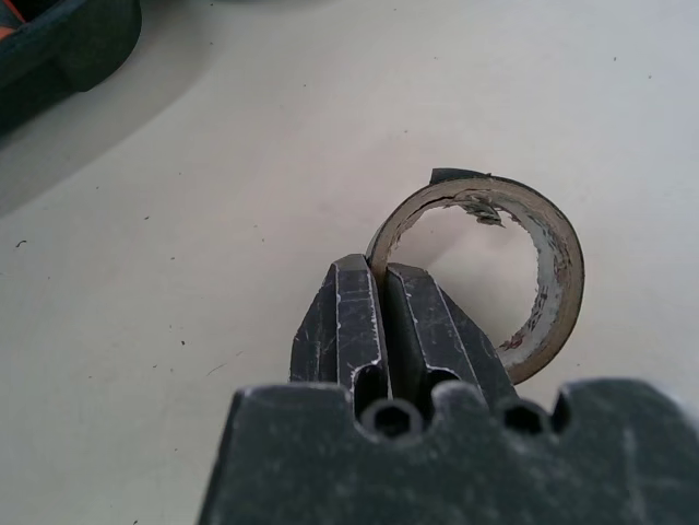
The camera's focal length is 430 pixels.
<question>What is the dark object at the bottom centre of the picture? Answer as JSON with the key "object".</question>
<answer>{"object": "gripper"}</answer>
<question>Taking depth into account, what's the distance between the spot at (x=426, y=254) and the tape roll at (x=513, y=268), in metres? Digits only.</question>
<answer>0.023</answer>
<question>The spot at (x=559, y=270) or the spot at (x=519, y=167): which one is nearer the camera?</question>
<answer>spot at (x=559, y=270)</answer>
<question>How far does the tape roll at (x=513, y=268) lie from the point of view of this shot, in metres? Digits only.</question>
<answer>0.112</answer>
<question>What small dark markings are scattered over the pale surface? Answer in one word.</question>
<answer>Specks</answer>
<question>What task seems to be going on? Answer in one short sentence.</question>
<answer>A gripper seems to be grasping a roll of tape by its edge.</answer>
